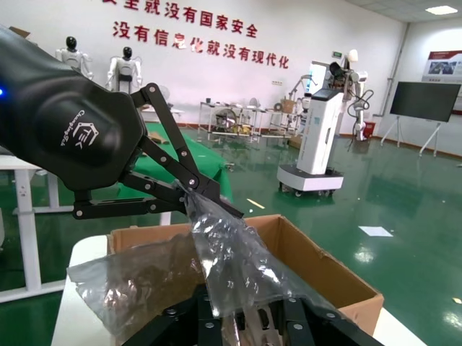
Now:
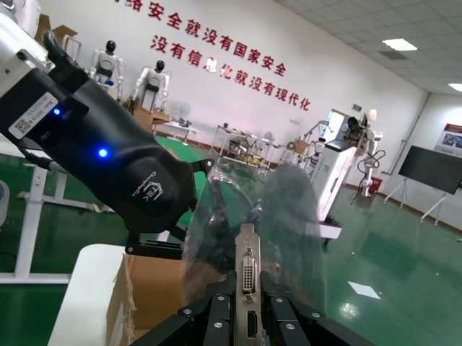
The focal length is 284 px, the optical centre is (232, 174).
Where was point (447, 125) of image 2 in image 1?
[431, 53]
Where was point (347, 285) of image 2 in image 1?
[359, 230]
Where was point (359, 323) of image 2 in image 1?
[375, 263]
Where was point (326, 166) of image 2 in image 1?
[316, 118]
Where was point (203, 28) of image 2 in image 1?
[162, 3]
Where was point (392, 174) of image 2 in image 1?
[384, 114]
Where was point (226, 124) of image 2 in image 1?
[208, 99]
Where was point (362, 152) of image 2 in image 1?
[350, 96]
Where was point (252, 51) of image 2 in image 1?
[218, 18]
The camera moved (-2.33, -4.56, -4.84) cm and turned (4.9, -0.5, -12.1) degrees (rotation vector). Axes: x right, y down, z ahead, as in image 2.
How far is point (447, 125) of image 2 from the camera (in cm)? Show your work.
Same point in image 1: (431, 53)
Lens distortion: small
With the camera's turn undone = (431, 53) rotated by (-4.9, 0.5, 12.1) degrees = (448, 123)
Shift in y = 123 − 125 = -2 px, too small to triangulate
Estimated depth ≈ 674.1 cm
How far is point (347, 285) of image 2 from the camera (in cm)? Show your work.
Same point in image 1: (359, 230)
Lens distortion: small
With the camera's turn undone = (359, 230) rotated by (-4.9, 0.5, 12.1) degrees = (348, 282)
Shift in y = 282 − 285 = -3 px, too small to triangulate
Estimated depth ≈ 258.2 cm
